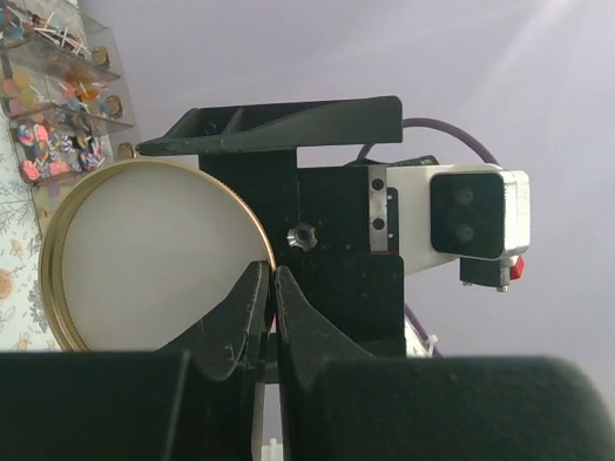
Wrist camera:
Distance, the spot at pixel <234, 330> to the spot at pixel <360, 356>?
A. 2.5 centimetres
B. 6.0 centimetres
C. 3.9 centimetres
A
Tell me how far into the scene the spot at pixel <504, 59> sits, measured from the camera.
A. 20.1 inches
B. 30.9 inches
B
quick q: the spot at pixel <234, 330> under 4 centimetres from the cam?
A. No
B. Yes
A
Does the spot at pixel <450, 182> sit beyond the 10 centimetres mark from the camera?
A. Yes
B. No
A
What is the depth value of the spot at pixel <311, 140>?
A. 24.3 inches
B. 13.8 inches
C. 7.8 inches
C
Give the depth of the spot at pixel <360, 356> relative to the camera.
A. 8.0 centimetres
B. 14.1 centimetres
A
